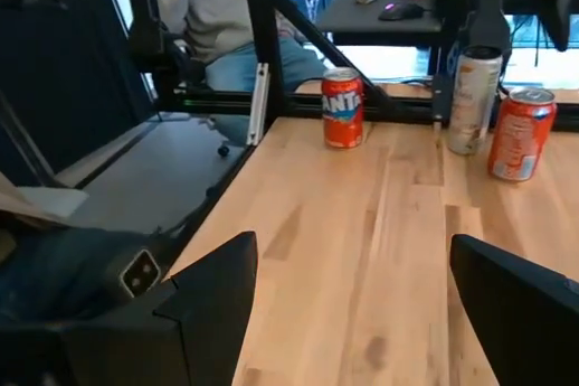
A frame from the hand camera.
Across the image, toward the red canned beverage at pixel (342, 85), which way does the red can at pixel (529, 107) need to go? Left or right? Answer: left
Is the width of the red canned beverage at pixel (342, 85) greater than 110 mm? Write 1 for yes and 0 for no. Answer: 0
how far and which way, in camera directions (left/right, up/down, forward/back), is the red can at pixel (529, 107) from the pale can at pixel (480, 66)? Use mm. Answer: right: 41 mm, down: 67 mm and back: 49 mm
